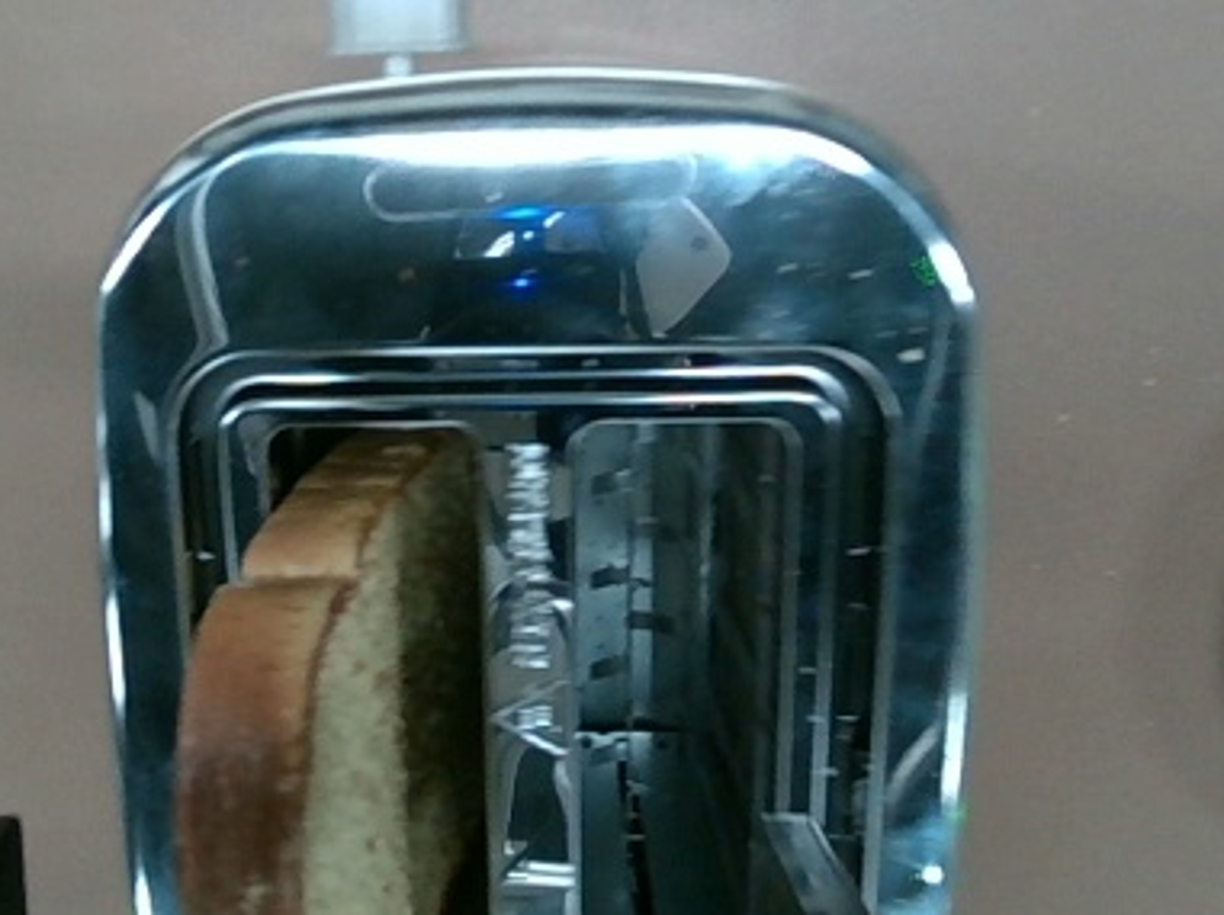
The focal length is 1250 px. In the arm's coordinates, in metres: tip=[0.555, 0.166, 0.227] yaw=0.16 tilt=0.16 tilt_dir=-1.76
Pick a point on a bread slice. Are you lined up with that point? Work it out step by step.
Bread slice: pixel (326, 794)
Where the gripper would land: (435, 612)
Offset right in the picture ≈ -0.012 m
Offset up in the picture ≈ -0.005 m
Picture right, in the arm's axes = (cos(yaw), sin(yaw)) = (cos(0.16), sin(0.16)) = (0.987, 0.159)
Picture up, in the arm's axes = (-sin(yaw), cos(yaw)) = (-0.159, 0.987)
Move = offset right × picture right + offset up × picture up = -0.012 × (0.987, 0.159) + (-0.005) × (-0.159, 0.987) = (-0.011, -0.007) m
Goal = tip + move = (0.555, 0.166) + (-0.011, -0.007) = (0.544, 0.159) m
Length of the move = √((-0.011)² + (-0.007)²) = 0.013 m
Lined up (within 0.02 m)? 0.013 < 0.02, so yes
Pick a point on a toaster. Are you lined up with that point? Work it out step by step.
Toaster: pixel (676, 293)
Where the gripper would land: (435, 612)
Offset right in the picture ≈ 0.042 m
Offset up in the picture ≈ 0.063 m
Picture right, in the arm's axes = (cos(yaw), sin(yaw)) = (cos(0.16), sin(0.16)) = (0.987, 0.159)
Picture up, in the arm's axes = (-sin(yaw), cos(yaw)) = (-0.159, 0.987)
Move = offset right × picture right + offset up × picture up = 0.042 × (0.987, 0.159) + 0.063 × (-0.159, 0.987) = (0.031, 0.069) m
Goal = tip + move = (0.555, 0.166) + (0.031, 0.069) = (0.586, 0.235) m
Length of the move = √(0.031² + 0.069²) = 0.076 m
Lined up (within 0.02 m)? 0.076 ≥ 0.02, so no
